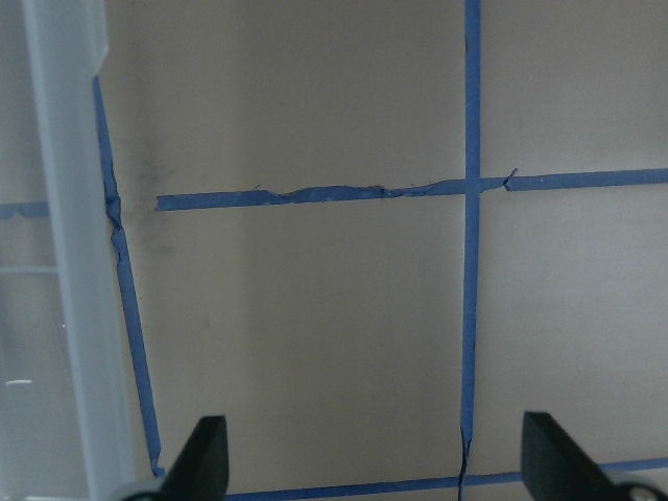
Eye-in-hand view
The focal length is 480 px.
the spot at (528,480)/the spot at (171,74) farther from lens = spot at (171,74)
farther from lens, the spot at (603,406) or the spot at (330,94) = spot at (603,406)
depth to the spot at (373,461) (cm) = 38.2
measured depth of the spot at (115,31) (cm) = 29.1
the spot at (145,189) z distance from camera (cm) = 31.7
